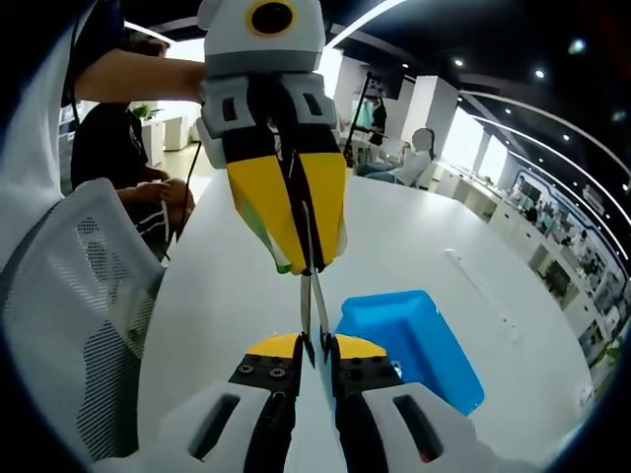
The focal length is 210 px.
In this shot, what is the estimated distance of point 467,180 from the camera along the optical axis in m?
2.422

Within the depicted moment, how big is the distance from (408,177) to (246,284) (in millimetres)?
2118

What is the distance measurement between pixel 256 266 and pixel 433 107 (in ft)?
14.557

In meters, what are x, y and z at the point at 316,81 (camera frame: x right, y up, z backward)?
(0.000, 0.107, -0.110)

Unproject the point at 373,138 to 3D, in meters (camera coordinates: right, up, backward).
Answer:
(0.660, 1.222, -2.208)

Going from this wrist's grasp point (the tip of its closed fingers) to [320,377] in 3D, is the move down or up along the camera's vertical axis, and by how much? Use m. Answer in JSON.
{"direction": "down", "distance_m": 0.076}

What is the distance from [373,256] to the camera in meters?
0.368

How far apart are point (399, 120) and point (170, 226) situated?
14.871 ft

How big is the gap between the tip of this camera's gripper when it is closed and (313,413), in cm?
10.0

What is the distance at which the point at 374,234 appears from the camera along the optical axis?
1.431 ft

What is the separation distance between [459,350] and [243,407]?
0.751ft

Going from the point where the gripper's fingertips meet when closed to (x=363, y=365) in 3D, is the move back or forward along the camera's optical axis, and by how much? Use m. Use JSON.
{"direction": "back", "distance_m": 0.051}

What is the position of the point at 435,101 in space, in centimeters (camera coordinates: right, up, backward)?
(228.2, 270.4, -289.9)

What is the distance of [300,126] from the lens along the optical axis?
91mm

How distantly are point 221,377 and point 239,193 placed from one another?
0.585 ft

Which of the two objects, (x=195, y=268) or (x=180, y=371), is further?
(x=195, y=268)

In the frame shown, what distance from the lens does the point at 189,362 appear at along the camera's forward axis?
15.3cm

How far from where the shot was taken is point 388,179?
2.007 meters

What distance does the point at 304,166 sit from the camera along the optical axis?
82 millimetres

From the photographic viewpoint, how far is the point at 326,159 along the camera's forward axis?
8.6 cm

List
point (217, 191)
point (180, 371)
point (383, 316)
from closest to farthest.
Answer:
point (180, 371) → point (383, 316) → point (217, 191)

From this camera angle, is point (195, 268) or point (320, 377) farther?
point (195, 268)

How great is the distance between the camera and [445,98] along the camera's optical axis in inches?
111.82

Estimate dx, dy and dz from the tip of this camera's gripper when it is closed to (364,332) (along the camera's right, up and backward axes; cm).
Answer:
(5.2, -4.9, -10.5)

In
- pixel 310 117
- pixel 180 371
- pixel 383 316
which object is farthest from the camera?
pixel 383 316

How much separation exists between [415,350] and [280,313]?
17.6 centimetres

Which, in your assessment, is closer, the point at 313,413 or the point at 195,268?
the point at 313,413
